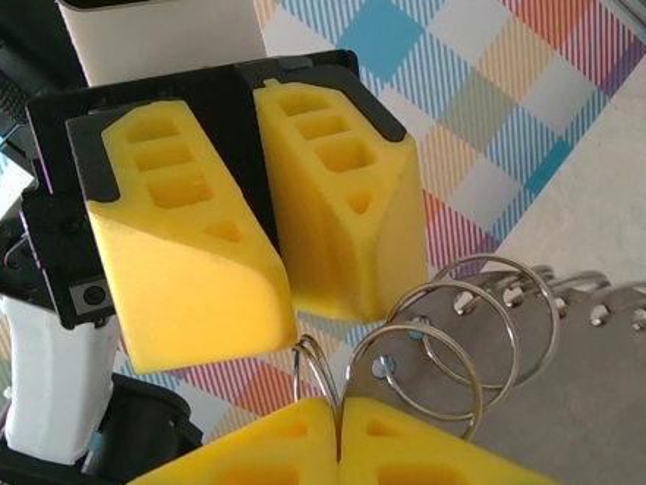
(1) does the spot at (213, 109) sit further than 300 mm away from the lens
Return a boolean.
Solution: False
(2) The spot at (267, 123) and the spot at (6, 347): distance?
Solution: Around 817 mm
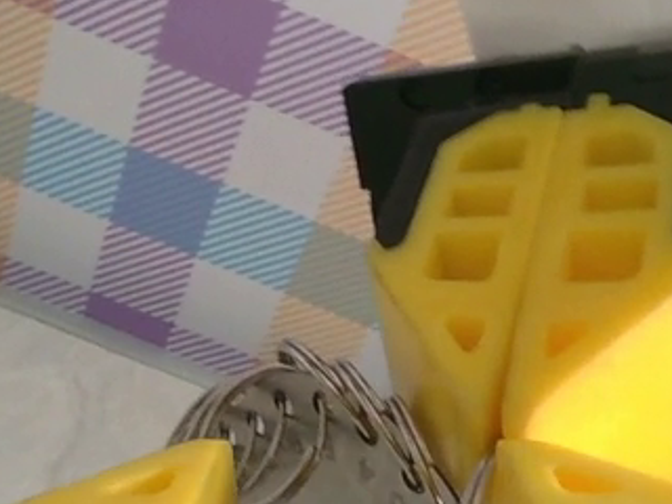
(3) does the spot at (406, 425) sit further than 180 mm away from the lens
Return a boolean.
Solution: False
(4) The spot at (507, 166) and the spot at (494, 70): distance?
Solution: Around 30 mm
